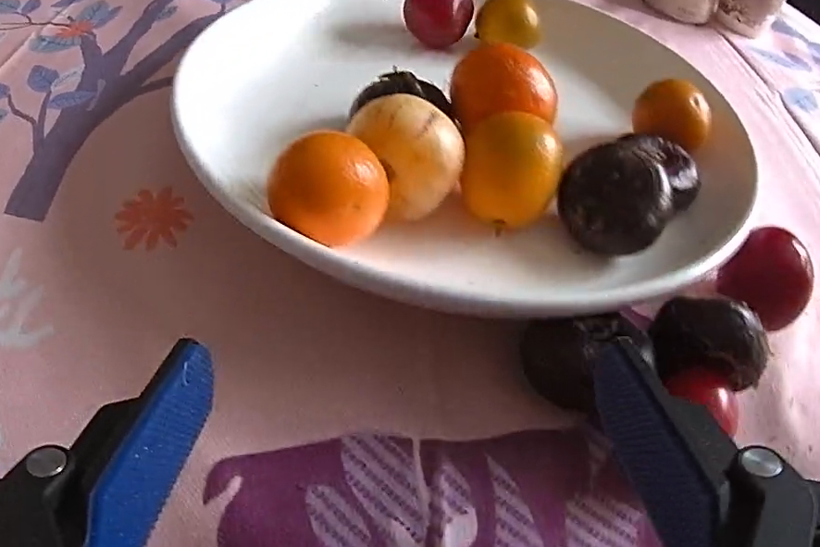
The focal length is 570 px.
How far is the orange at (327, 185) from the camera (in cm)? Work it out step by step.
Actual span ≈ 3.6 cm
Endpoints: (277, 160), (385, 214)
Span in the image = √((385 - 277)² + (214 - 160)²) = 121 px
Distance from the camera = focal length · actual span / span in the image = 570 · 3.6 / 121 = 17.0 cm
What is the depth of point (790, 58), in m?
0.383
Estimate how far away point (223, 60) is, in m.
0.242
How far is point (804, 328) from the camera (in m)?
0.190
